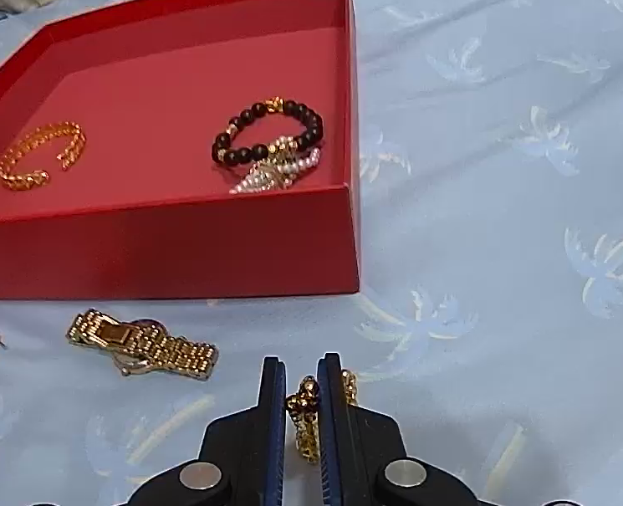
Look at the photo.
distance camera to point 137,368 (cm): 17.3
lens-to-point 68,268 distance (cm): 18.5
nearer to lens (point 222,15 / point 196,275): point 196,275
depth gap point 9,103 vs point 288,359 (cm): 13.7
